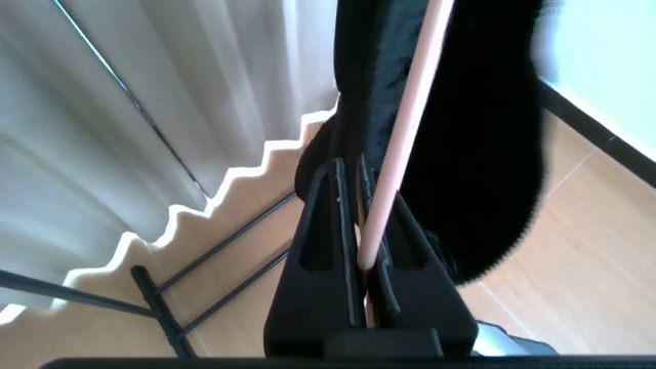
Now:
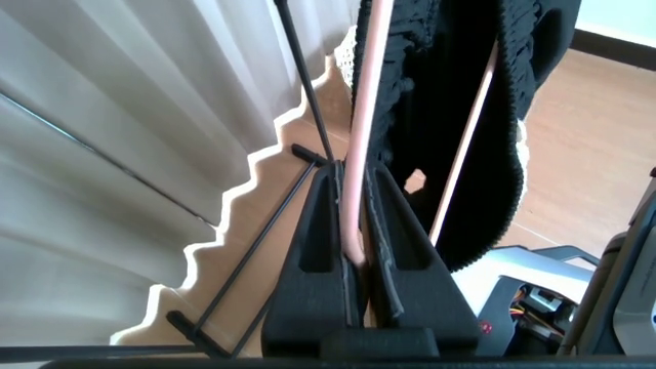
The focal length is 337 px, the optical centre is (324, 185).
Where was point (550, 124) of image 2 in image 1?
[562, 217]
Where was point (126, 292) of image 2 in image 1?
[98, 231]
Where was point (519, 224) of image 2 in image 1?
[504, 304]
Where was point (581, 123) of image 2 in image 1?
[590, 226]
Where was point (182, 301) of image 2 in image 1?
[152, 259]
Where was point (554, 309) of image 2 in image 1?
out of view
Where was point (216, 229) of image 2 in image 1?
[209, 200]
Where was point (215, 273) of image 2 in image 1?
[193, 242]
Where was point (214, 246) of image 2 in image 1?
[200, 216]
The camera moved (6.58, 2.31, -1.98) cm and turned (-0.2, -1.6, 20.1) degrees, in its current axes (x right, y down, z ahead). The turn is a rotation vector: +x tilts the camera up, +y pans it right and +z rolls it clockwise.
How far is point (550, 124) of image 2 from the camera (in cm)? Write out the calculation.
Match in image 1: (562, 217)
Lens distortion: small
Without the rotation = (562, 217) rotated by (0.2, 1.6, -20.1) degrees = (572, 129)
Parallax in x = 572 − 550 = 22 px
Pixels from centre = 572 − 324 = 248 px
Depth = (focal length × move right − pixels from centre × move ahead) / parallax = (337 × 6.58 − 248 × (-1.98)) / 22 = (2217.46 − (-491.04)) / 22 = 2708.5 / 22 = 123.1 cm
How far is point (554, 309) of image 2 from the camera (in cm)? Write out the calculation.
Match in image 1: out of view, so can't triangulate
Estimated depth ≈ 84.4 cm
